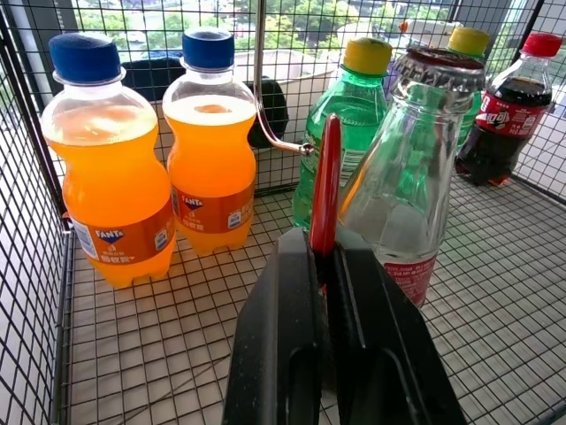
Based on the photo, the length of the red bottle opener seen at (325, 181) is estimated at 1.3 in.
